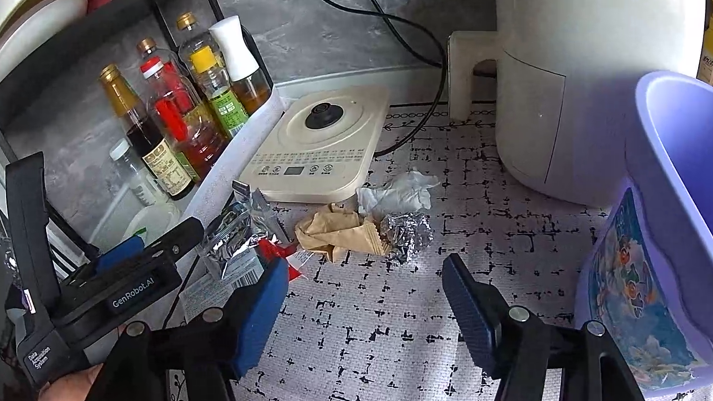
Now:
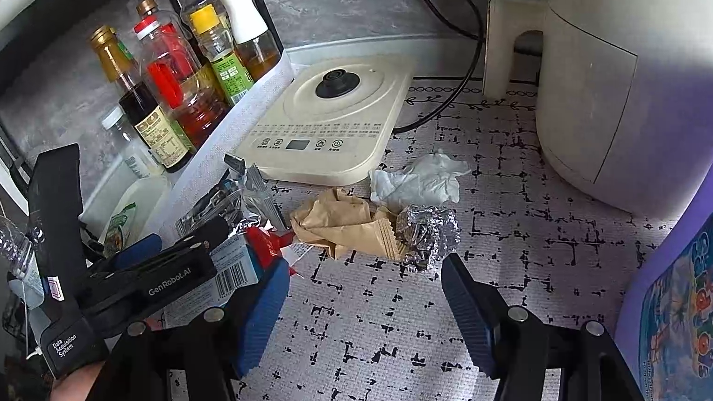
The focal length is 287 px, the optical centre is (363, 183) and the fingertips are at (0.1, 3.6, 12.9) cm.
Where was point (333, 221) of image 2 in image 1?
[330, 228]
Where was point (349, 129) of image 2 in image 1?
[337, 155]
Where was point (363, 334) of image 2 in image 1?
[360, 319]
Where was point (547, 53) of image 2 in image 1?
[500, 78]
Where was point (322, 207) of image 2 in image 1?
[321, 218]
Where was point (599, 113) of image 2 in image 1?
[542, 126]
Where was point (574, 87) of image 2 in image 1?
[521, 106]
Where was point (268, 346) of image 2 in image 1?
[279, 338]
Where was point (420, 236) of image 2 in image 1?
[400, 236]
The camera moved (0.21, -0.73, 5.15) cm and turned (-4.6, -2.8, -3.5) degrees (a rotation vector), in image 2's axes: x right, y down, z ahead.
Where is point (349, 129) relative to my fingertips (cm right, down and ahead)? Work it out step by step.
Same point in image 1: (337, 155)
Lens distortion: small
Without the rotation = (337, 155) rotated by (4.6, 2.8, 3.5) degrees = (353, 131)
Disparity in x = 353 - 349 = 4 px, too small to triangulate
Estimated depth ≈ 27.6 cm
Right of the camera = (x - centre x) * depth / focal length = (349 - 363) * 27.6 / 287 = -1.3 cm
Down from the camera = (y - centre y) * depth / focal length = (129 - 183) * 27.6 / 287 = -5.2 cm
Offset = (right, down, depth) - fingertips = (-1.3, -5.2, 27.6) - (0.1, 3.6, 12.9) = (-1.4, -8.8, 14.7) cm
Between the fingers? no
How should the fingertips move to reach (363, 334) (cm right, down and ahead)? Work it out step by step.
Same point in image 1: (360, 319)
Lens distortion: noticeable, but triangulation still works here
Without the rotation = (360, 319) rotated by (4.6, 2.8, 3.5) degrees = (367, 292)
Disparity in y = 292 - 334 = -42 px
Pixels from centre = 292 - 183 = 109 px
Depth = (focal length * move down - pixels from centre * move ahead) / disparity = (287 * (-0.73) - 109 * 5.15) / (-42) = (-209.51 - 561.35) / (-42) = -770.86 / (-42) = 18.4 cm
Right of the camera ≈ 0.0 cm
Down from the camera ≈ 10.7 cm
Offset = (right, down, depth) - fingertips = (0.0, 10.7, 18.4) - (0.1, 3.6, 12.9) = (-0.1, 7.1, 5.5) cm
Between the fingers? no
